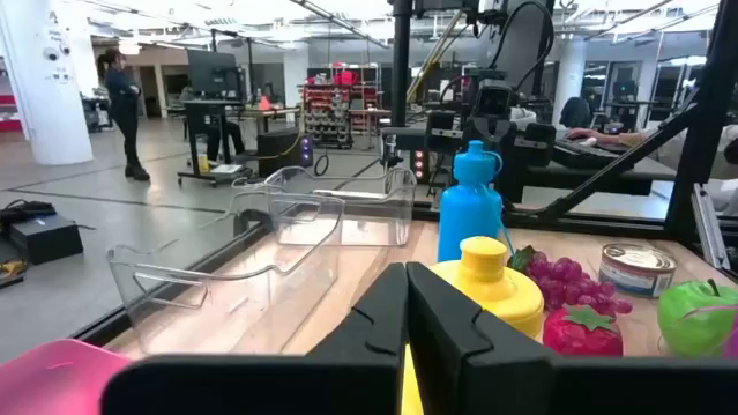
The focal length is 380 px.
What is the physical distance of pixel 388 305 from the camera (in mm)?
76

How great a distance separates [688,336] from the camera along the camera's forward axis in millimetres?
345

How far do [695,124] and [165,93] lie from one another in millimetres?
6455

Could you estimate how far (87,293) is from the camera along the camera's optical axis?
2.123 m

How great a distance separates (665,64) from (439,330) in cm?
617.5

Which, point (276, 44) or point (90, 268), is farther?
point (276, 44)

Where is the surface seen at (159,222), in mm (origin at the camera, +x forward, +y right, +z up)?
(3179, -1779, -129)

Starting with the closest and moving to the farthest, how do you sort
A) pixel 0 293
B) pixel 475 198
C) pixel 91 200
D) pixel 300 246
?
pixel 475 198 → pixel 300 246 → pixel 0 293 → pixel 91 200

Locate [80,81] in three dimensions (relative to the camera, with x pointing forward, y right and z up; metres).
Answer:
(5.153, -3.988, 1.738)

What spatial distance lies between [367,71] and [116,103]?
3159 mm

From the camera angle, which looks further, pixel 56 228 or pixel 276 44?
pixel 276 44

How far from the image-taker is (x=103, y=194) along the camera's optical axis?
390.8cm

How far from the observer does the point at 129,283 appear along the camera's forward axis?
1.096ft

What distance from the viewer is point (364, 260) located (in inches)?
22.94

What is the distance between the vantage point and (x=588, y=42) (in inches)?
190.67

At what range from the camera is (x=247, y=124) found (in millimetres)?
5288

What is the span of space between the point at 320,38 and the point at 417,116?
4.758m

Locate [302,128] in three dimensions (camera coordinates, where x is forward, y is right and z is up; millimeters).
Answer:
(5523, -984, 1154)

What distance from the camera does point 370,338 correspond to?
2.47 inches

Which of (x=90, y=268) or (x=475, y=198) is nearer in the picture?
(x=475, y=198)

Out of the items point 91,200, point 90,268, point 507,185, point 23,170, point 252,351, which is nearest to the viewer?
point 252,351

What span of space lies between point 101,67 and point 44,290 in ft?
10.490

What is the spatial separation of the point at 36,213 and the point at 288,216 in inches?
121.45
